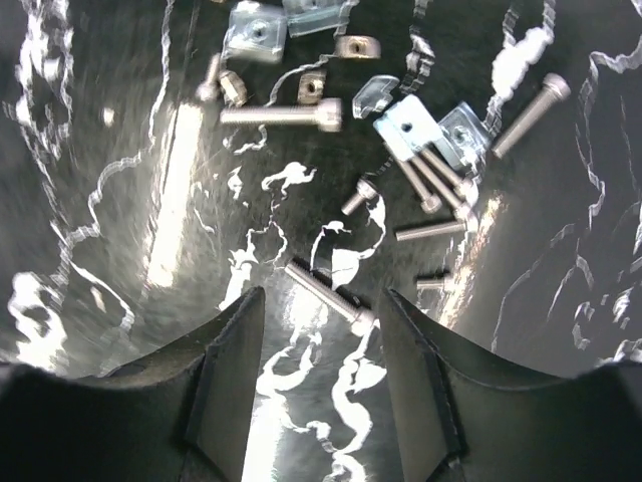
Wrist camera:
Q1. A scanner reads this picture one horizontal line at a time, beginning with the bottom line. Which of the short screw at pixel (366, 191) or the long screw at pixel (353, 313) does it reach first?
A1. The long screw.

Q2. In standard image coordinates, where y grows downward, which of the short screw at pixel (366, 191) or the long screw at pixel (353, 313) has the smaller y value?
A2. The short screw.

